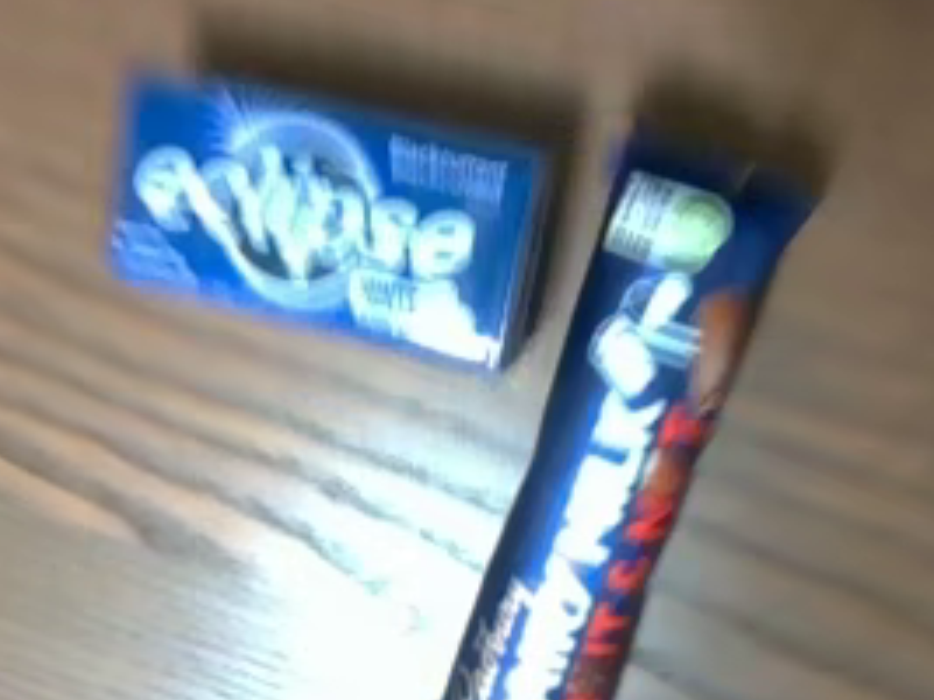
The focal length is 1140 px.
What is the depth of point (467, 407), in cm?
22.6
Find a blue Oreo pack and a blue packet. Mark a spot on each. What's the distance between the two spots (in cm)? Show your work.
Blue Oreo pack: at (348, 218), depth ≈ 19.6 cm
Blue packet: at (708, 215), depth ≈ 19.1 cm
Offset in the image plane ≈ 6.1 cm
Depth offset = 19.6 - 19.1 = 0.5 cm
Total distance = √(offset in the image plane² + depth offset²) = √(6.1² + 0.5²) = 6.1 cm
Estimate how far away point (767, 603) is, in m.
0.224
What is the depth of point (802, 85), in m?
0.202
